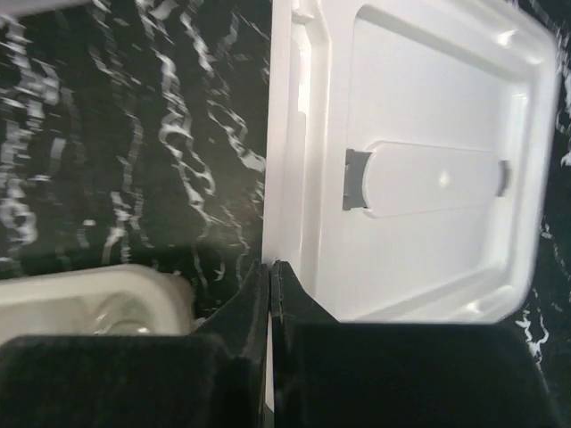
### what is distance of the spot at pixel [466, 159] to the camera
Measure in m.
roughly 0.231 metres

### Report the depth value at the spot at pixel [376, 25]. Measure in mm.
roughly 195 millimetres

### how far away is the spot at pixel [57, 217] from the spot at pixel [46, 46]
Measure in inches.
roughly 6.0 inches

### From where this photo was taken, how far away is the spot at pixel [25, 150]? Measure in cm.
roughly 33.8 centimetres

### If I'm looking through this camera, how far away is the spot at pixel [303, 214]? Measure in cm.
roughly 16.7 centimetres

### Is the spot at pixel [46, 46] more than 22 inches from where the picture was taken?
no

